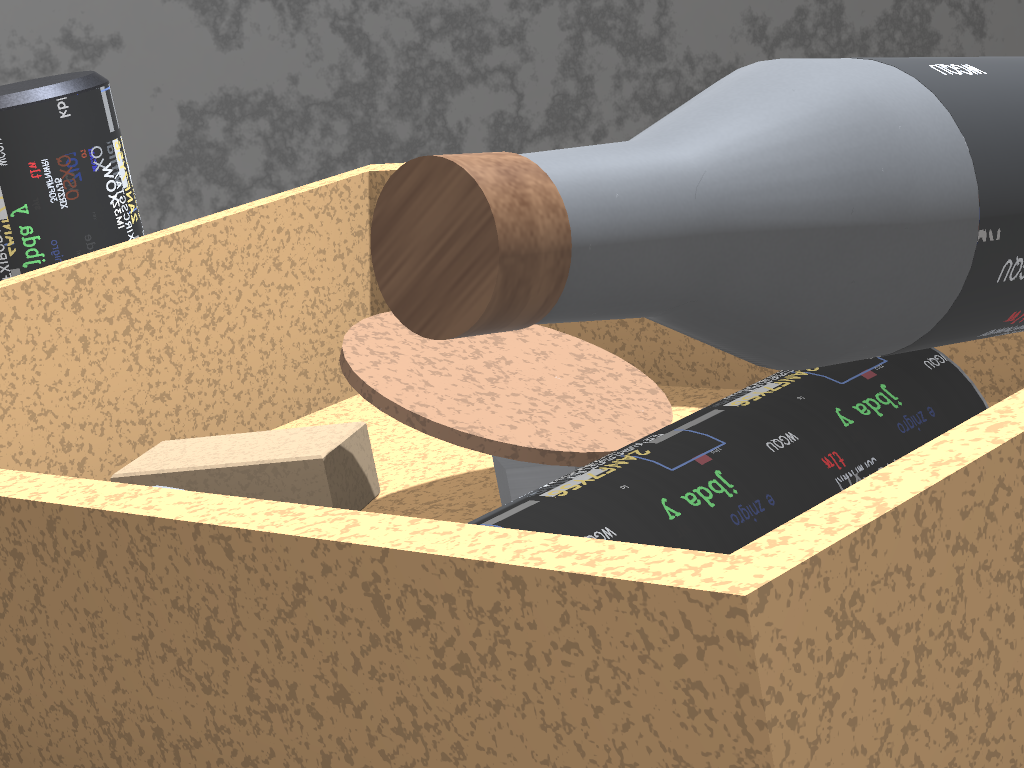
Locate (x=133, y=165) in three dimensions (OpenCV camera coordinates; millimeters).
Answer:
(-565, -326, 3258)

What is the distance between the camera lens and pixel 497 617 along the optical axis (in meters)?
0.31

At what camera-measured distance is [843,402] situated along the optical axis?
17.34 inches

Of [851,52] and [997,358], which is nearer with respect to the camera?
[997,358]

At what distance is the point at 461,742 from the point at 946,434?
0.282 feet

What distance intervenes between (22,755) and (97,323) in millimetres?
263

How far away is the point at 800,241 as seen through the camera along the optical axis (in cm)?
39.0

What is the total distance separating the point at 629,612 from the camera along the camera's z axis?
29.2 centimetres

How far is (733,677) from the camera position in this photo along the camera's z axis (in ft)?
0.93

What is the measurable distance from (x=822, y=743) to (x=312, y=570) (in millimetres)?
90

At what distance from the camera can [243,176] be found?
11.007 ft

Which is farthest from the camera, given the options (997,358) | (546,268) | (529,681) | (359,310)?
(359,310)

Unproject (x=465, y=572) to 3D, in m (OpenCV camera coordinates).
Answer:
(-0.007, 0.027, 0.313)

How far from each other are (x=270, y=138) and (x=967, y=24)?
146.6cm

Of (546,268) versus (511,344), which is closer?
(546,268)

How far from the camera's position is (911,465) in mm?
316

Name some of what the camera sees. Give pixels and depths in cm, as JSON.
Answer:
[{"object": "coaster", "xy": [505, 390], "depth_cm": 56.4}]

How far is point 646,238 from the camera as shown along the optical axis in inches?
14.53
